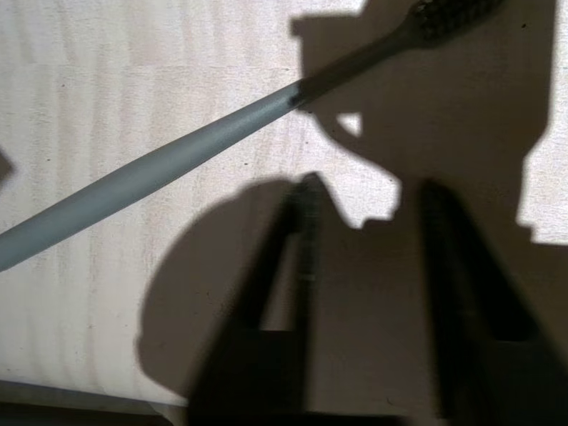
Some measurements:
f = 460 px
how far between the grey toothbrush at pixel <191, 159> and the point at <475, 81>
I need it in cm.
8.1

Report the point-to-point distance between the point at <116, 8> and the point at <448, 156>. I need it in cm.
10.0

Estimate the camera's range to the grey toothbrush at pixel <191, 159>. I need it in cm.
13.7

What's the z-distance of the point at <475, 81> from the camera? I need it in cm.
11.2

